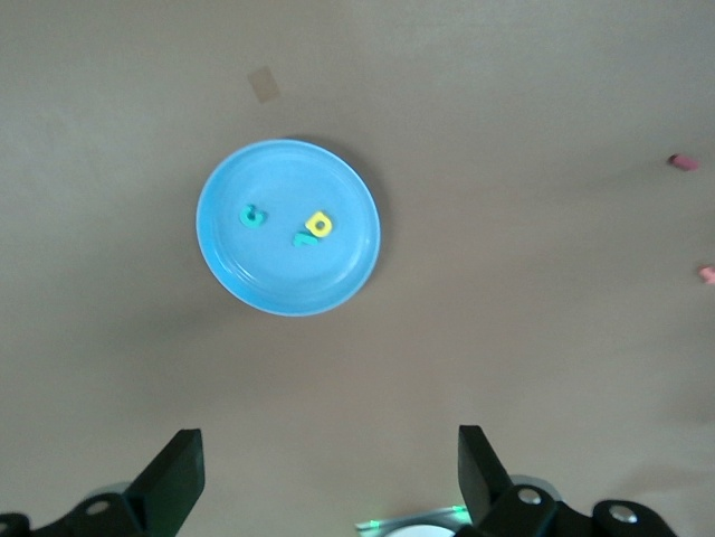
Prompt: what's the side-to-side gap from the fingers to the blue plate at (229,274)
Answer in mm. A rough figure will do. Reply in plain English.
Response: 140 mm left or so.

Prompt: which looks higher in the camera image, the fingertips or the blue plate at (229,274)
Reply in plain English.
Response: The blue plate at (229,274) is higher in the camera image.

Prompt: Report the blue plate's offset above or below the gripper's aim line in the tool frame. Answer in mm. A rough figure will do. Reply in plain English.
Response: Move 32 mm up.

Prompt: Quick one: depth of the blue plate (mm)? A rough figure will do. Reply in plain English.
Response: I'd say 495 mm.

